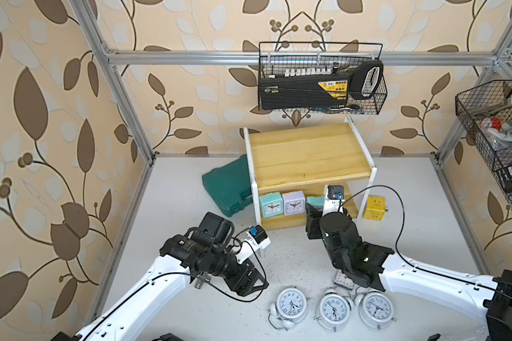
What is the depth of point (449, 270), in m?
0.515
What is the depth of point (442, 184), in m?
1.164
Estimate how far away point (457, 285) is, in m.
0.485
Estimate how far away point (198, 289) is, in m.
0.888
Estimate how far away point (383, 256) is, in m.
0.606
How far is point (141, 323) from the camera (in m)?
0.463
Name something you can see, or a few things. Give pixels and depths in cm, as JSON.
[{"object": "yellow power socket cube", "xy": [375, 208], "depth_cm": 100.2}]
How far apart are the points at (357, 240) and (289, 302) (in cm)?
32.0
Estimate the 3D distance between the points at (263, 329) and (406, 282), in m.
0.445
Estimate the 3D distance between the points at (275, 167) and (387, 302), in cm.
47.6
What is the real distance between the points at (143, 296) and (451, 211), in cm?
101.5
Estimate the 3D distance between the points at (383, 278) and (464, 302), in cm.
13.3
